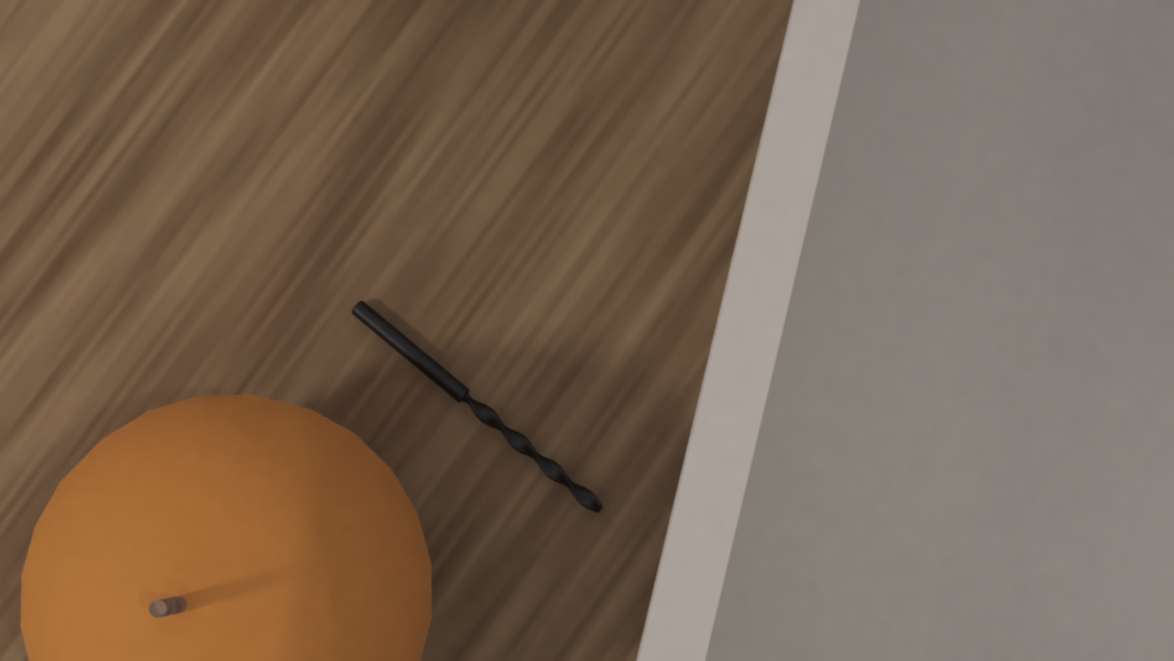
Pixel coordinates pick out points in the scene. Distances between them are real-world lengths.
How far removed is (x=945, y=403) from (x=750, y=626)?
0.053 metres

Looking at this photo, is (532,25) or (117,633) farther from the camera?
(532,25)

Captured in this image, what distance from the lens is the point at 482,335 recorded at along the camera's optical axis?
31.3 centimetres

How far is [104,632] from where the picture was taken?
0.826ft

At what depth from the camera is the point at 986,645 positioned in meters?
0.300

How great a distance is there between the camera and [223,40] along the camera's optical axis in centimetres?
32.1

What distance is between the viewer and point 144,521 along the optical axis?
0.253m

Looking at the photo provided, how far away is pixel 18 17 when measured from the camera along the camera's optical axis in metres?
0.324

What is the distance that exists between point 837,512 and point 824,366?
0.026 metres

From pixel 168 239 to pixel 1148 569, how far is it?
187mm

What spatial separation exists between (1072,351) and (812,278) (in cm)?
4.8

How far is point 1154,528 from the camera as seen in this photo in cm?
30.1

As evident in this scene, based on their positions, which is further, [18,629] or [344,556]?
[18,629]

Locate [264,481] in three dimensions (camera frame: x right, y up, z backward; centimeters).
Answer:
(-4.9, -2.3, -25.7)

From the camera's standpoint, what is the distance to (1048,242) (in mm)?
307

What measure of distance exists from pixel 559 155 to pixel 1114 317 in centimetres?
10.4

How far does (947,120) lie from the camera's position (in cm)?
31.0

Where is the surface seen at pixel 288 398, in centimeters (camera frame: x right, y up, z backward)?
(-5.5, -1.2, -31.4)

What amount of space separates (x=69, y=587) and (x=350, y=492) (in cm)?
4.4

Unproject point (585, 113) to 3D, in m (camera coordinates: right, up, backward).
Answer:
(0.000, 0.040, -0.316)

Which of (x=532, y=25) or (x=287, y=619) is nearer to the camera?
(x=287, y=619)
